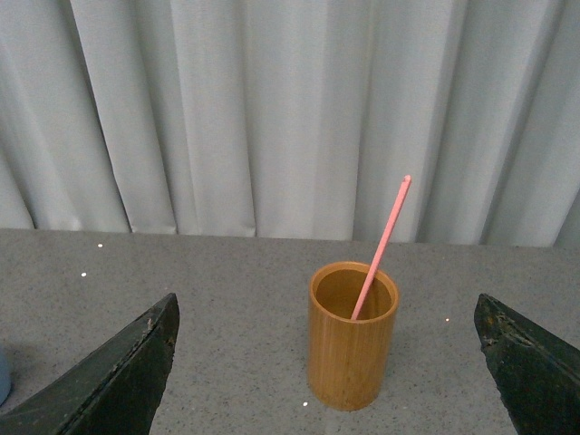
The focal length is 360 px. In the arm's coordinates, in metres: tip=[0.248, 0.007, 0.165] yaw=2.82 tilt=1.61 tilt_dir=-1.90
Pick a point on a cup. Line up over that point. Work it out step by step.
Cup: at (347, 349)
Going straight down, the gripper lands: below the picture
Error right in the picture ≈ 0.036 m
Error up in the picture ≈ 0.147 m
Picture right, in the arm's axes = (cos(yaw), sin(yaw)) = (cos(2.82), sin(2.82)) = (-0.949, 0.316)
Picture up, in the arm's axes = (-sin(yaw), cos(yaw)) = (-0.316, -0.949)
Move = error right × picture right + error up × picture up = 0.036 × (-0.949, 0.316) + 0.147 × (-0.316, -0.949) = (-0.081, -0.128) m
New position = tip + move = (0.248, 0.007) + (-0.081, -0.128) = (0.167, -0.121) m
Length of the move = √((-0.081)² + (-0.128)²) = 0.151 m
Lined up already (within 0.02 m)? 0.151 ≥ 0.02, so no
